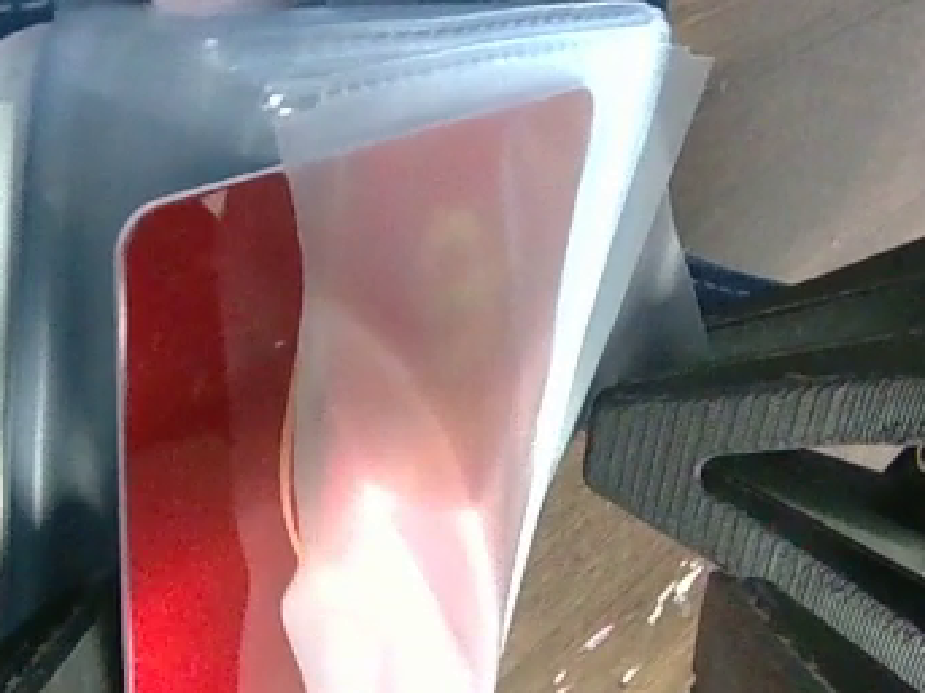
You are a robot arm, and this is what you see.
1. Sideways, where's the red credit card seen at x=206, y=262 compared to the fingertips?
left 1.5 cm
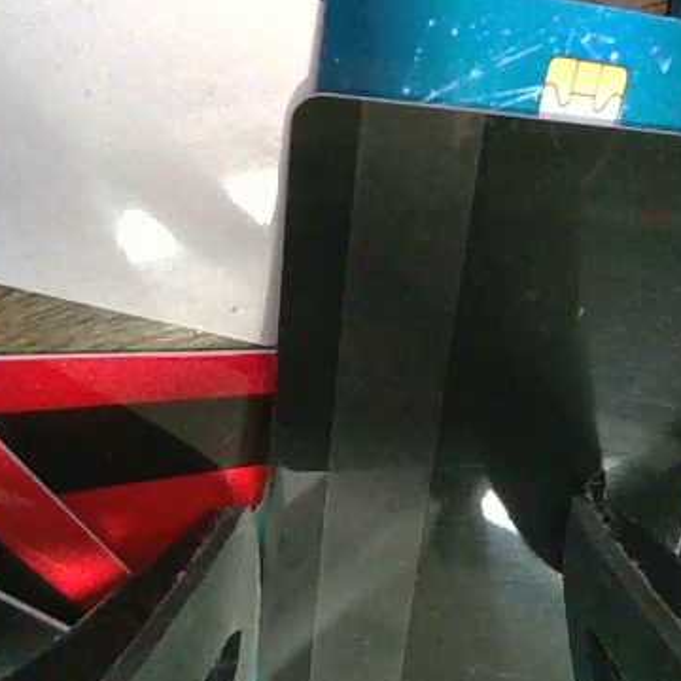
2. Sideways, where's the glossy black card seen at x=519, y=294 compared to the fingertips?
right 1.2 cm
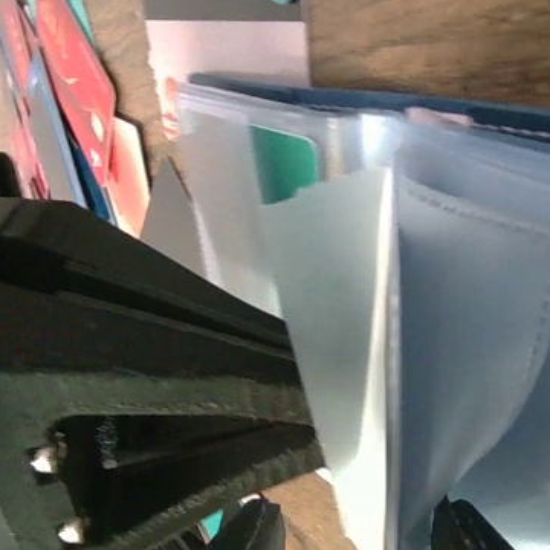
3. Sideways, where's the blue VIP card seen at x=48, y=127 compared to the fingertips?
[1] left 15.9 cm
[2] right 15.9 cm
[1]
